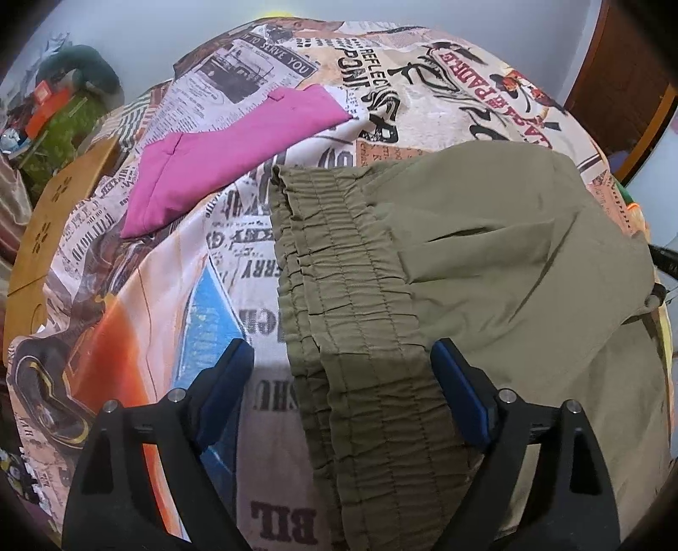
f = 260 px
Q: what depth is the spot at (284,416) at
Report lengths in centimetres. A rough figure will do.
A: 10 cm.
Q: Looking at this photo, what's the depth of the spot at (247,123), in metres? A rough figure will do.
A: 0.24 m.
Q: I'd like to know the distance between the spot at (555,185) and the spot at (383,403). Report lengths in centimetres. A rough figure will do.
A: 23 cm.
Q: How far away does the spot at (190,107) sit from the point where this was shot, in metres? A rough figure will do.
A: 0.30 m.
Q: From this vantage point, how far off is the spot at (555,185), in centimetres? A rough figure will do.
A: 17 cm.
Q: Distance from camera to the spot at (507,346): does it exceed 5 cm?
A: Yes.
